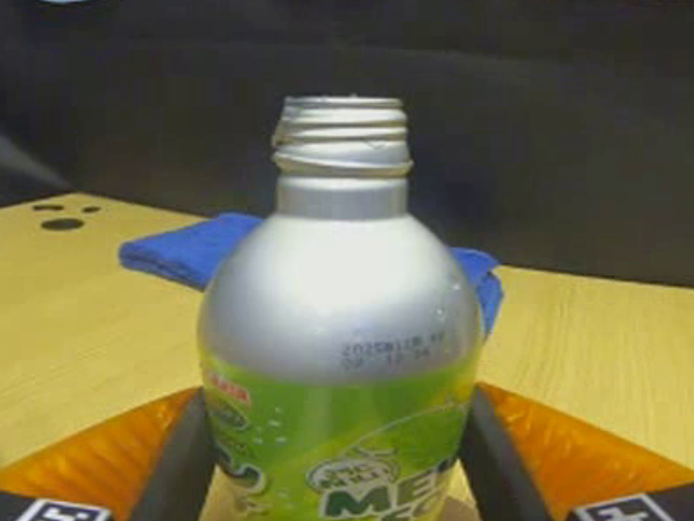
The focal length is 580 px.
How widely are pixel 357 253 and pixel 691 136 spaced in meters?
0.49

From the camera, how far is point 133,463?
4.20 inches

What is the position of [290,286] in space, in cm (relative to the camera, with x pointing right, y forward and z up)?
(-1.0, 10.9, -0.6)

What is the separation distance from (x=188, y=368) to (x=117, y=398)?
0.05 meters

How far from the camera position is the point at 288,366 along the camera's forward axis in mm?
107

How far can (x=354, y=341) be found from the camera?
105 mm

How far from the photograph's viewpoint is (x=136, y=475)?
0.10 m

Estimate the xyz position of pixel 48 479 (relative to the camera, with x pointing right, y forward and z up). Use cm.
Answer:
(-5.7, 9.4, -4.9)

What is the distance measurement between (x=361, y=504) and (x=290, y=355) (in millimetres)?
47

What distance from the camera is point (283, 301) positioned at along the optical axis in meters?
0.11

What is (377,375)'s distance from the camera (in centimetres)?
10.7

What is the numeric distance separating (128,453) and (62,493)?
21 mm

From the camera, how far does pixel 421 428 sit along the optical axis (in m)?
0.12

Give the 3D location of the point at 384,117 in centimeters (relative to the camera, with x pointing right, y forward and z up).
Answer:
(0.8, 11.2, 3.2)

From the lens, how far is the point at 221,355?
11.5 cm

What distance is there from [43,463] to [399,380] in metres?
0.07

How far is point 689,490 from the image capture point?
8.0cm
